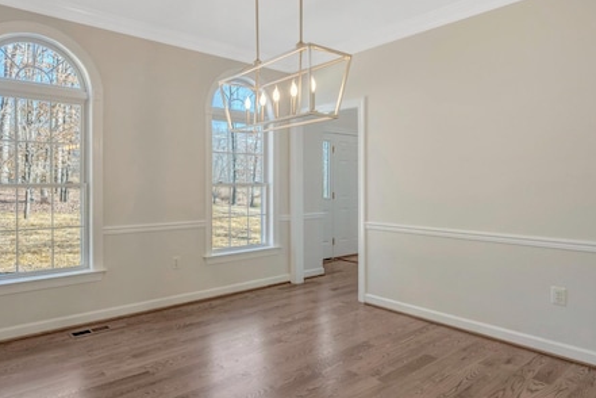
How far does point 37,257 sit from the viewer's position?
3.17 meters

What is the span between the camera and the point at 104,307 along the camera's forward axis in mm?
3497

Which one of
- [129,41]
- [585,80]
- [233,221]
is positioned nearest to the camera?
[585,80]

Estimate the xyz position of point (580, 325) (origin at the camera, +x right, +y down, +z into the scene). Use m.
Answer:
(1.96, 0.89, 3.09)

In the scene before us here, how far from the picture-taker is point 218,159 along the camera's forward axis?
4387 mm

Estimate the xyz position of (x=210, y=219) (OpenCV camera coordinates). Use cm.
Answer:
(-96, 23, 425)

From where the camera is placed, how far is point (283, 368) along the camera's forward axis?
2751 mm

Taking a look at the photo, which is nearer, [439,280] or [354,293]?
[439,280]

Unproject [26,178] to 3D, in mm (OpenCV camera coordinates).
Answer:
(-2260, -172, 3077)

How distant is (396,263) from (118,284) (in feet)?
8.87

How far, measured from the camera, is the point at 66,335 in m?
3.15

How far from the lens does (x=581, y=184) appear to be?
3048 mm

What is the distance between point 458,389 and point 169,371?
1.84m

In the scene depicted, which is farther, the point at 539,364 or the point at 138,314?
the point at 138,314

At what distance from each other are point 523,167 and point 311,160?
274cm

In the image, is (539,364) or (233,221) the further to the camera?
(233,221)

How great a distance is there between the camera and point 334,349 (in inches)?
122

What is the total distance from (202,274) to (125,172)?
4.44 ft

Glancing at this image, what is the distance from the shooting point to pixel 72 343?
118 inches

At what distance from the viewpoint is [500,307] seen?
3.47 metres

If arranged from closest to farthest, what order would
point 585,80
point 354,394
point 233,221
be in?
1. point 354,394
2. point 585,80
3. point 233,221

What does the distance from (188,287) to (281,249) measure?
4.35ft

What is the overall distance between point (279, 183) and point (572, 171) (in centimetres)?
283
